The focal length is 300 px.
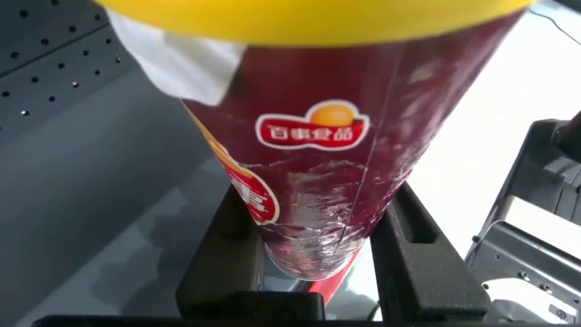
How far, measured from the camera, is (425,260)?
7.7 centimetres

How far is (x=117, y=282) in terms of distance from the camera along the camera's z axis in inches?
8.05

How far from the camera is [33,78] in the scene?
0.852 feet

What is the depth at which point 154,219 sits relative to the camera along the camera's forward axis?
233mm

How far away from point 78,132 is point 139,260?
136mm

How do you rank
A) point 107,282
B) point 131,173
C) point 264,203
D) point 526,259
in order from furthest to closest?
point 526,259 > point 131,173 > point 107,282 > point 264,203

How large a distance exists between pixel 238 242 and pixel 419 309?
0.158ft

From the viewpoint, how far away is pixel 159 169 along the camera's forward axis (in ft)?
0.841

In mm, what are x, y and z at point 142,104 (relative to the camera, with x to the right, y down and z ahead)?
(-146, -63, 291)

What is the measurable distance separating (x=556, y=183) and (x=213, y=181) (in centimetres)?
47.7

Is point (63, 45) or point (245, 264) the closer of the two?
point (245, 264)

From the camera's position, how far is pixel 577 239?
1.221 feet

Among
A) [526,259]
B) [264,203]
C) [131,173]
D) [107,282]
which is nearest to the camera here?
[264,203]

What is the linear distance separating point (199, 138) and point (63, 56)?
142 millimetres

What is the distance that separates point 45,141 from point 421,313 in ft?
1.011

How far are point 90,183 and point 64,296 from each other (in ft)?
0.281

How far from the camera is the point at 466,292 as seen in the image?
69mm

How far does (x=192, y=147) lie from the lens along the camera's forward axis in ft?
0.898

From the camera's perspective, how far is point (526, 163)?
17.60 inches

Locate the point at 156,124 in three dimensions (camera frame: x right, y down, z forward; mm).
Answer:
(-127, -40, 281)

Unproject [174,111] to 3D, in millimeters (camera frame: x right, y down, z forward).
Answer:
(-114, -56, 293)

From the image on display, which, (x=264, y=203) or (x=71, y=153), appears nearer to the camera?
(x=264, y=203)
